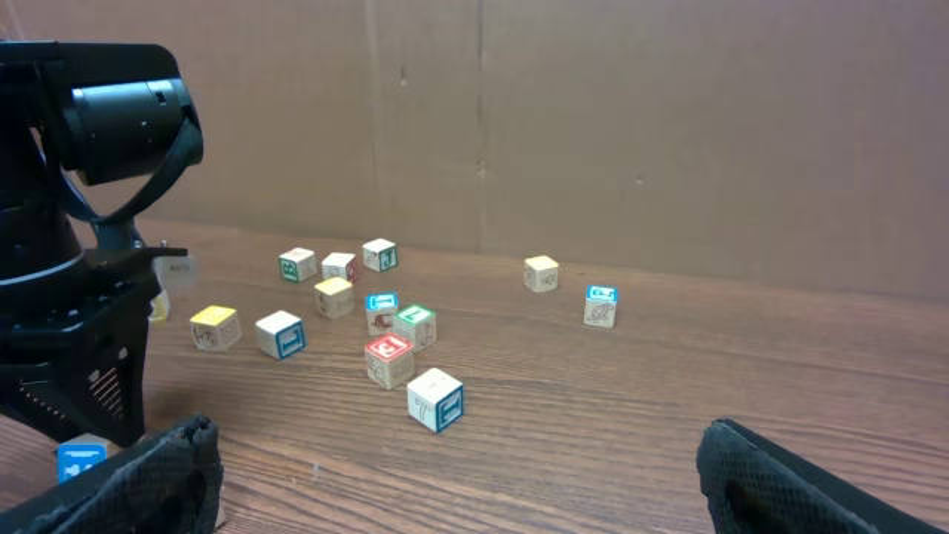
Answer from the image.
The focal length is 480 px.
Query: Which direction, as seen by the camera, would carry the white-and-blue cube seen at 601,294 toward the blue-printed white cube seen at 436,392 rather than away from it: right or left?
Result: left
Query: Moving rightward in the image from the white-and-blue cube seen at 601,294, is the gripper heading away from or toward the red-faced cube seen at 390,355?
Result: away from
